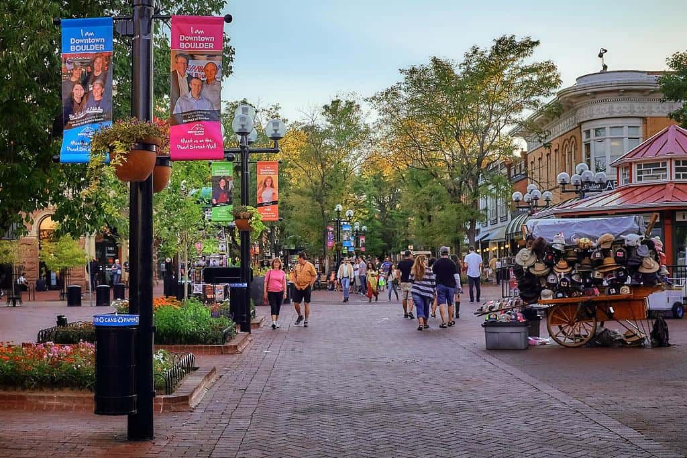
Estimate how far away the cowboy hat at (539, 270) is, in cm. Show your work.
Edges: (529, 269), (550, 269)
Physical span: about 38.4 cm
Apparent span = 550 - 529 = 21 px
Focal length: about 890 px
Depth = focal length * physical span / apparent span = 890 * 38.4 / 21 = 1627.4 cm
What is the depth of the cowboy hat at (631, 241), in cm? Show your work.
Edges: (621, 236), (643, 238)
Physical span: about 37.0 cm
Apparent span = sqrt((643 - 621)^2 + (238 - 236)^2) = 22 px
Depth = focal length * physical span / apparent span = 890 * 37.0 / 22 = 1496.8 cm
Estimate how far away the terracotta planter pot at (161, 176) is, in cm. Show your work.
Edges: (165, 156), (158, 192)
Physical span: about 37.5 cm
Apparent span = sqrt((165 - 158)^2 + (192 - 156)^2) = 37 px
Depth = focal length * physical span / apparent span = 890 * 37.5 / 37 = 902.0 cm
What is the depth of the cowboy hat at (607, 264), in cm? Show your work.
Edges: (596, 267), (619, 267)
Physical span: about 39.7 cm
Apparent span = 619 - 596 = 23 px
Depth = focal length * physical span / apparent span = 890 * 39.7 / 23 = 1536.2 cm
